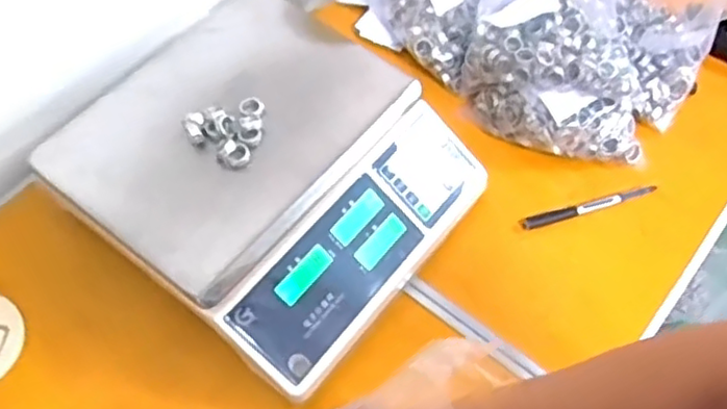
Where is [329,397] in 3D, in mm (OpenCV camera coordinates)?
(-30, 173, 613)

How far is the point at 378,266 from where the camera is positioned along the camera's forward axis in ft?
2.07

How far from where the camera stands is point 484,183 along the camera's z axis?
700 mm

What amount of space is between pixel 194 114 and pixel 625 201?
43.4 centimetres

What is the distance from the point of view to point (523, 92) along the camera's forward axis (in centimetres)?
69.3

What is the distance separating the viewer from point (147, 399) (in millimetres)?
636

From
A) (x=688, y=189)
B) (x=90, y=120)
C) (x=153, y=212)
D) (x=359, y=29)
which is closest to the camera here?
(x=153, y=212)

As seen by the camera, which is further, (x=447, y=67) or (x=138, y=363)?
(x=447, y=67)

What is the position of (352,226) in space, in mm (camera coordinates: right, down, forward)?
(-10, 20, 627)

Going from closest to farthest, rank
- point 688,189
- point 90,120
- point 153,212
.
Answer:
point 153,212 < point 90,120 < point 688,189

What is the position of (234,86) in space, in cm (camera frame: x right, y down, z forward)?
(-11.8, -10.8, 65.0)

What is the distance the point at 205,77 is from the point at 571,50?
0.35m

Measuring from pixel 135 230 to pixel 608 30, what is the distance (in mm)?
490

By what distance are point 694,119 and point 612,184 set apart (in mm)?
134

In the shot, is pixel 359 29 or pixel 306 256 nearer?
pixel 306 256

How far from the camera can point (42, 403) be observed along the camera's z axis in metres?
0.64

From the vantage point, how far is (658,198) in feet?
2.30

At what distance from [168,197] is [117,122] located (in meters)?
0.10

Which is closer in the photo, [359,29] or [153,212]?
[153,212]

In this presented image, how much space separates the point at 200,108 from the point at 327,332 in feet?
0.77

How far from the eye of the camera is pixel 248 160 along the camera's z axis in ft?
2.01

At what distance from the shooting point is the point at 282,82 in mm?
653

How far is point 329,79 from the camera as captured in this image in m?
0.66
